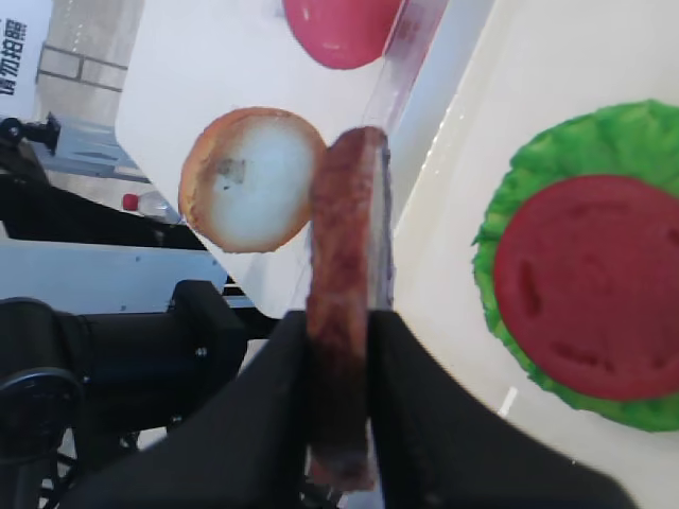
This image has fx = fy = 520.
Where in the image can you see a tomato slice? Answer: (589,287)
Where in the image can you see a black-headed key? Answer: not in frame
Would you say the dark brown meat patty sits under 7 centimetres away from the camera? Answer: no
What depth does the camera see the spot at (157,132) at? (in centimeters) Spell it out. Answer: fifty-eight centimetres
